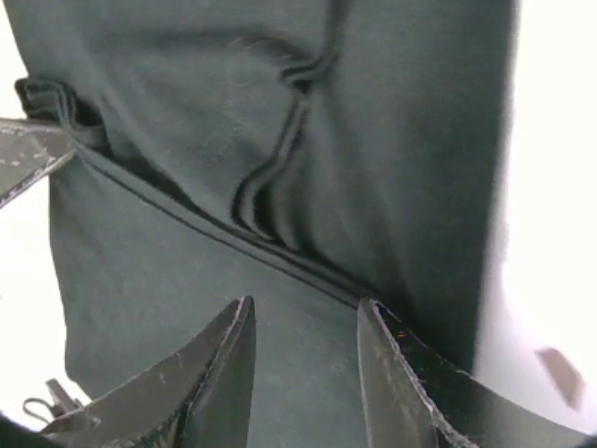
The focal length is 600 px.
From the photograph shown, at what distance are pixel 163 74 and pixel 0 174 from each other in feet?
0.407

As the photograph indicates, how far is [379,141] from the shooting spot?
5.12 inches

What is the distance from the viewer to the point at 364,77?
12.7 centimetres

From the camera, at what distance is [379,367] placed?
0.108 meters

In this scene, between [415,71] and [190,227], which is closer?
[415,71]

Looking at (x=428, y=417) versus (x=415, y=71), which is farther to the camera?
(x=415, y=71)

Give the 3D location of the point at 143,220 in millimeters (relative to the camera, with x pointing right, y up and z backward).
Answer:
(-58, 1, -225)

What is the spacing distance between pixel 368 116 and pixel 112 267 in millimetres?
170

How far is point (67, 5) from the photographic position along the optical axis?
22.8cm

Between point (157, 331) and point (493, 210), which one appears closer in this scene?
point (493, 210)

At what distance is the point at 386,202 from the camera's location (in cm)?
13.5

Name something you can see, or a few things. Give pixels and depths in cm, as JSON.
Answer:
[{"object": "black cloth", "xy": [270, 94], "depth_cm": 14.9}]

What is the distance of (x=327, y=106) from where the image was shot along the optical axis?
13.8 cm

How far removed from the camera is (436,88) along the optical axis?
0.376 ft

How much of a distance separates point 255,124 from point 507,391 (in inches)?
3.55

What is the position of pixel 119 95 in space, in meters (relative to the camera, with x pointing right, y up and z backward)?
(-0.062, 0.044, -0.208)

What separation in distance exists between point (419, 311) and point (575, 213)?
0.157ft

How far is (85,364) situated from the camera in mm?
333
